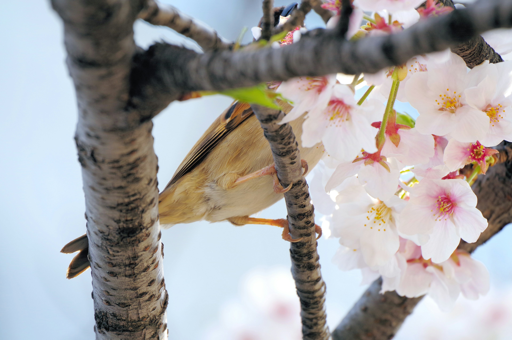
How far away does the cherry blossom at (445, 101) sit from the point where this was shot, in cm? roughly 21.1 cm
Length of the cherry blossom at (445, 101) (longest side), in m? roughly 0.038 m
